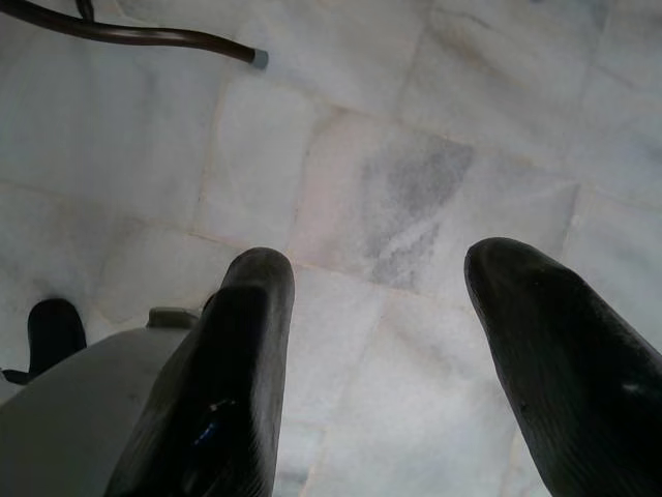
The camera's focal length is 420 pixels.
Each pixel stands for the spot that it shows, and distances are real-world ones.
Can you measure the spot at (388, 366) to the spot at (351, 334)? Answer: 75 millimeters
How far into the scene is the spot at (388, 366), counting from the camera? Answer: 641 millimeters
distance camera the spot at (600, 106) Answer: 696 millimeters
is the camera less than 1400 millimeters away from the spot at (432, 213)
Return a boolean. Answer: True
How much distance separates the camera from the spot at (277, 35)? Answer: 647 millimeters
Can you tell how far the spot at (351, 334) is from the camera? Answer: 638 millimeters
